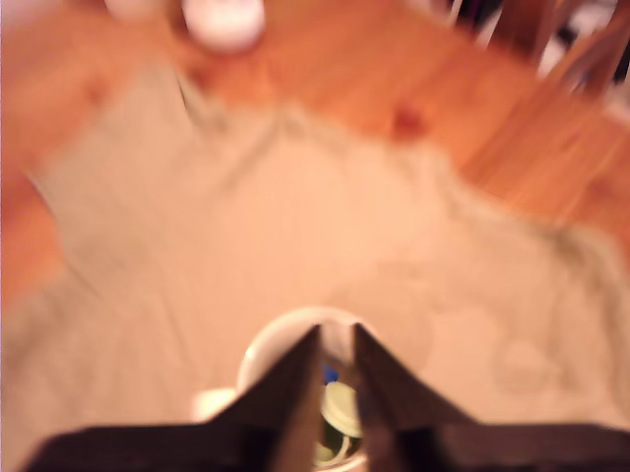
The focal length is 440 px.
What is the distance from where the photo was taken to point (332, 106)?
429 millimetres

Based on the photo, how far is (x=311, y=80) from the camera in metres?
0.45

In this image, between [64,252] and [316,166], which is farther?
[316,166]

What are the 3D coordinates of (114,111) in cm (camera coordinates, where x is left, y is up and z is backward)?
(18.6, 11.7, -40.8)

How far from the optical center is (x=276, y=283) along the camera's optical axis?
33.3 cm

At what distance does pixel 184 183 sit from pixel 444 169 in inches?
8.61

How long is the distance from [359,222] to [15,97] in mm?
344

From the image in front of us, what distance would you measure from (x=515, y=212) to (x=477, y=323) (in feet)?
0.35

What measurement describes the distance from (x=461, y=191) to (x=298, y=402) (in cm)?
32.4

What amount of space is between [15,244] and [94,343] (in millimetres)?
111

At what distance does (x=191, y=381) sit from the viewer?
11.74 inches

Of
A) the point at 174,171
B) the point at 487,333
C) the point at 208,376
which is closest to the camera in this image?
the point at 208,376

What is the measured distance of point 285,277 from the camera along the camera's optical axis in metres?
0.34

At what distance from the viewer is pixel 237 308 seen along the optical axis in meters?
0.32

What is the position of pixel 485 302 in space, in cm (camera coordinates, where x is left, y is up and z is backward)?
(-12.5, -4.7, -33.2)

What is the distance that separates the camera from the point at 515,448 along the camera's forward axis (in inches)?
2.11

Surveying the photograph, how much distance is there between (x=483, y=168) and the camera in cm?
39.9

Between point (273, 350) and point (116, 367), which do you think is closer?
point (273, 350)

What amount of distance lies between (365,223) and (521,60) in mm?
274

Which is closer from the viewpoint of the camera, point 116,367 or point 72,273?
point 116,367

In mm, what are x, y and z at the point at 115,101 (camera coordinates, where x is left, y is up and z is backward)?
(190, 130, -419)

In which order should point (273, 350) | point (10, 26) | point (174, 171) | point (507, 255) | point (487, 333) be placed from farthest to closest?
1. point (10, 26)
2. point (174, 171)
3. point (507, 255)
4. point (487, 333)
5. point (273, 350)

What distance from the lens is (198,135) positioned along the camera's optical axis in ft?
1.28
